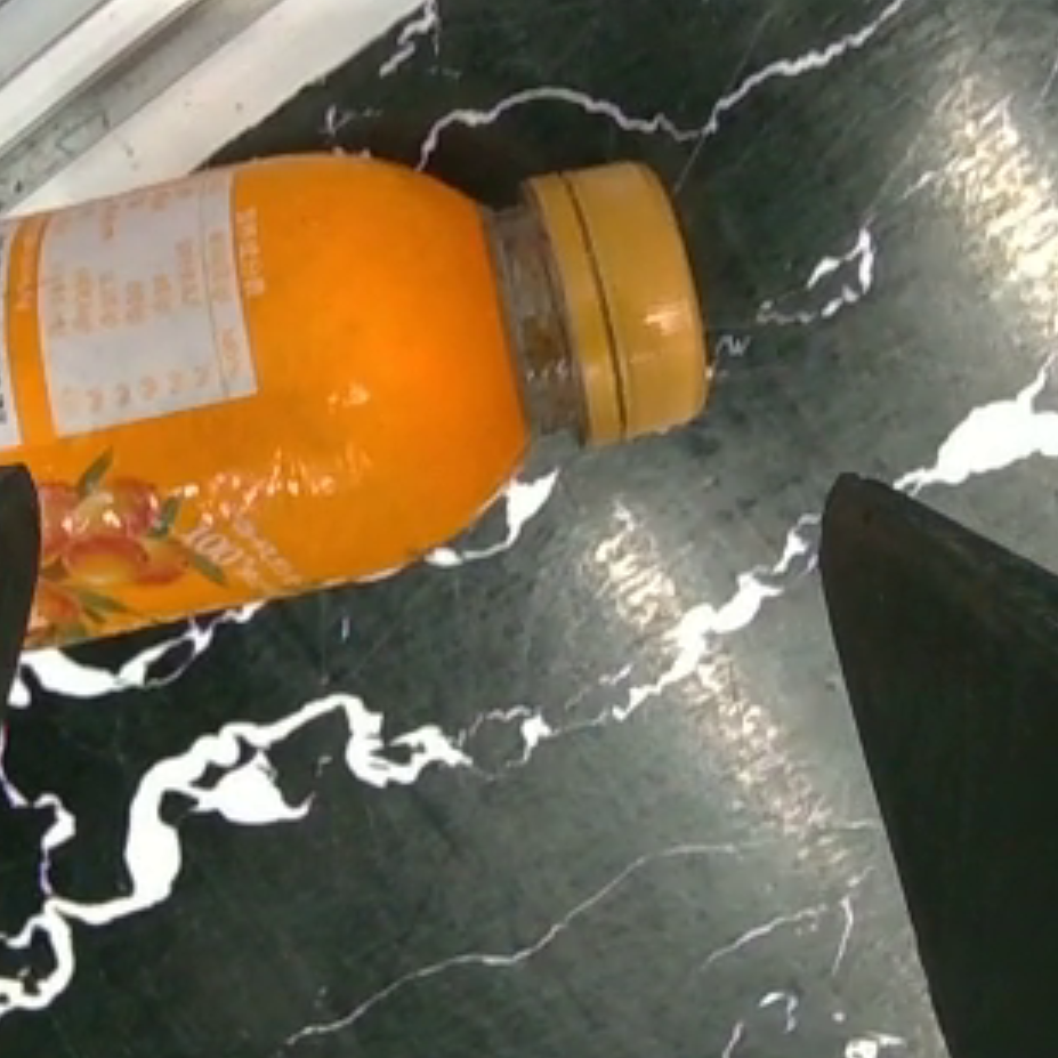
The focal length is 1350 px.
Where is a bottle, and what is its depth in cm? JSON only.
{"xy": [268, 378], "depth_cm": 17.0}
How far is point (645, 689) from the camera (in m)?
0.240
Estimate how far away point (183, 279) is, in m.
0.173
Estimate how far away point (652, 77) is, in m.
0.212
